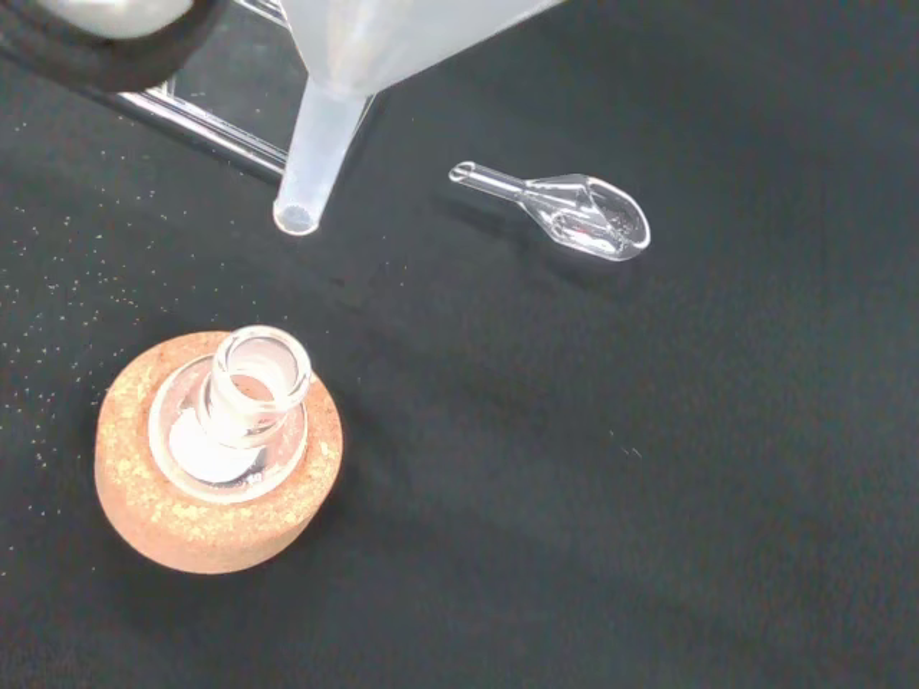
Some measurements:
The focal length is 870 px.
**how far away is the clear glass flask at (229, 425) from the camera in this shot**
~265 millimeters

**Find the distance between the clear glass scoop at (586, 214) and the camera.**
~440 millimeters

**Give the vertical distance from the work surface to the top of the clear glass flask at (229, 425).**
~83 millimeters

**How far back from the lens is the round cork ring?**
~271 millimeters

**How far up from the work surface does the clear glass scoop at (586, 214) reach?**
~21 millimeters

